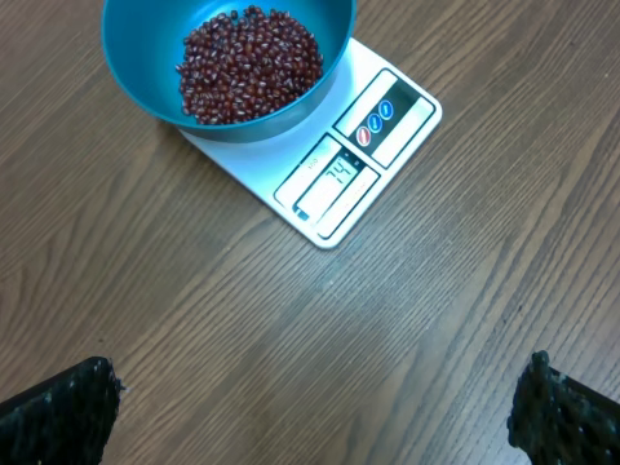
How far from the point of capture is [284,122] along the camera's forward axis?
10.95 inches

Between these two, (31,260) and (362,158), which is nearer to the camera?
(362,158)

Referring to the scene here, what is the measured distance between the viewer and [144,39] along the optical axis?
0.309 m

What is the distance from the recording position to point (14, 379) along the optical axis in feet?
1.115

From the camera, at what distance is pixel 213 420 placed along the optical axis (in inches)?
12.50

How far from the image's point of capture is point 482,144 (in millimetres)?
340

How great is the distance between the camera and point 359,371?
0.314m

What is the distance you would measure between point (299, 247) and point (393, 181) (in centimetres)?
9.4

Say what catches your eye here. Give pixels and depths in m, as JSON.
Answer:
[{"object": "bowl", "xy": [128, 58], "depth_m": 0.289}, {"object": "scale", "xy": [351, 168], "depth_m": 0.328}]

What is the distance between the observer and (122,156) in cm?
37.1

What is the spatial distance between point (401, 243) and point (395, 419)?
0.131 metres

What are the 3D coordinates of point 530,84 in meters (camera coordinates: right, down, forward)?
(0.186, -0.125, 0.346)

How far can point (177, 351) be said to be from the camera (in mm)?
331

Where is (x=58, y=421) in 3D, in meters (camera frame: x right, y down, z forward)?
(-0.046, 0.035, 0.077)

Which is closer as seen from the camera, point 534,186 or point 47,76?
point 534,186

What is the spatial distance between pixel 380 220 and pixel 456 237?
6.1 centimetres

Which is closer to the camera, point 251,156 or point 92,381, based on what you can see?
point 92,381

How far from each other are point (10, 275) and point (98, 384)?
0.339 meters
